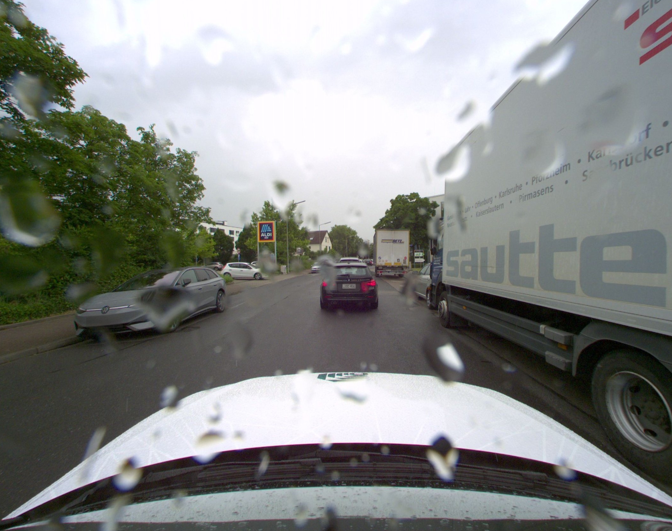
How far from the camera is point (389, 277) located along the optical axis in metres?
25.4

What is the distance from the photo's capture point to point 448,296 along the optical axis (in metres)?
6.53

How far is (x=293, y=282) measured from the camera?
22.4 metres

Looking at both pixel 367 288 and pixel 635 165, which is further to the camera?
pixel 367 288

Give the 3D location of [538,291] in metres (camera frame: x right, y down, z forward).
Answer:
(2.15, 0.27, 3.25)

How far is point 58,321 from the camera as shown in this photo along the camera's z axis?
847 centimetres

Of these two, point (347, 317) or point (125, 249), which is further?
point (125, 249)

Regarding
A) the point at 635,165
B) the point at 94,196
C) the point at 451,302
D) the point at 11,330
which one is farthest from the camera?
the point at 94,196

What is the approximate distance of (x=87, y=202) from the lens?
36.9 ft

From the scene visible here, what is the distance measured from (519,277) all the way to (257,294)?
13.4 meters

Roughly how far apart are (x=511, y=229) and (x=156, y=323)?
6.98 meters

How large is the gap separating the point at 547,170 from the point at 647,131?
3.45ft

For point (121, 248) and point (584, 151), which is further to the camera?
point (121, 248)

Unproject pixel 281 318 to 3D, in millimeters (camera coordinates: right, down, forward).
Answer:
(-1410, 1371, 8086)

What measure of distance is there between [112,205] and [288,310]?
8096 millimetres

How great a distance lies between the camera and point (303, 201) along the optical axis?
38.0 m

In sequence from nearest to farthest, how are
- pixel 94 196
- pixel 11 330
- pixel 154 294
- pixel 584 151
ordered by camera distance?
pixel 584 151 < pixel 154 294 < pixel 11 330 < pixel 94 196

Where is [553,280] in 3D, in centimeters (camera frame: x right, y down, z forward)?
(215, 14, 303)

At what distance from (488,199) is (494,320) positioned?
68.4 inches

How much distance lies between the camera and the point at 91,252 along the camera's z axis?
34.5 feet

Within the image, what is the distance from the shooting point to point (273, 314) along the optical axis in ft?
28.9

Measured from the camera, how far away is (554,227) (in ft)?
9.87

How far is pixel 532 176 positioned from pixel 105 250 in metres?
12.9
